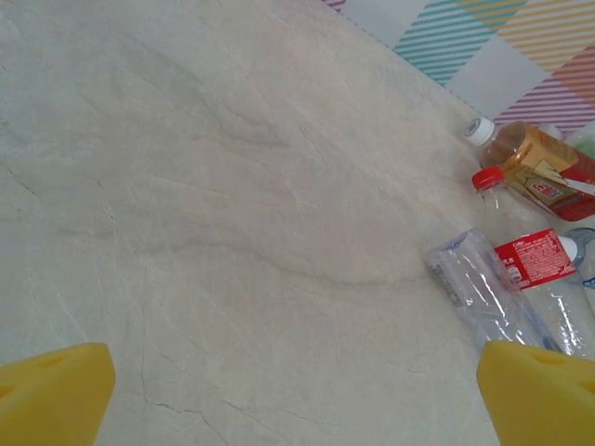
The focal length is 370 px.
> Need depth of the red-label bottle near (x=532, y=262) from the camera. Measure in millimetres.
337 mm
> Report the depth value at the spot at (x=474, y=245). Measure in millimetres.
322 mm
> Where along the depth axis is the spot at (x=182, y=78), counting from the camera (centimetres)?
33.3 cm
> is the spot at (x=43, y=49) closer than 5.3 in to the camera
no
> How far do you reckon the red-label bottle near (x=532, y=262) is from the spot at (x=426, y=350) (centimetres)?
13.2 cm
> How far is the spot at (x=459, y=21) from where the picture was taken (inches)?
17.3 in
